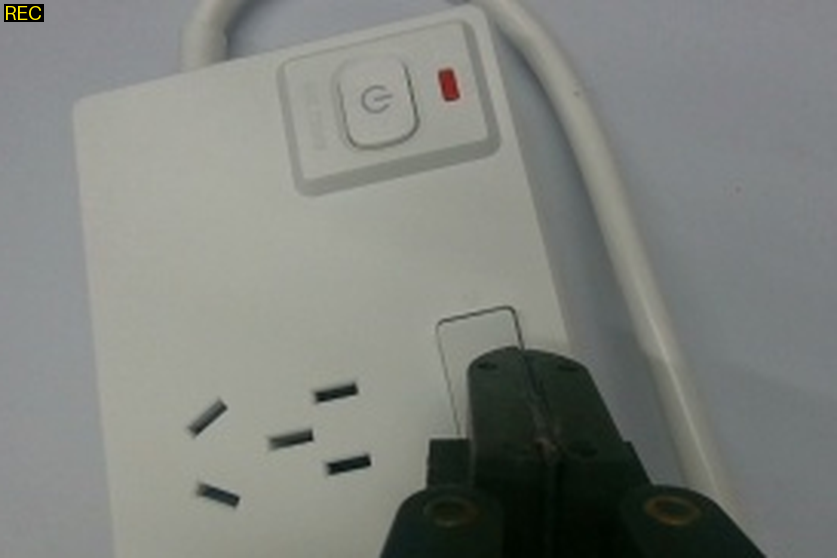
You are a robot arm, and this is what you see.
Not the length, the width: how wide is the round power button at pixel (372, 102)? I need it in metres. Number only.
0.014
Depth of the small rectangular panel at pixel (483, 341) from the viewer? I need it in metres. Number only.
0.114
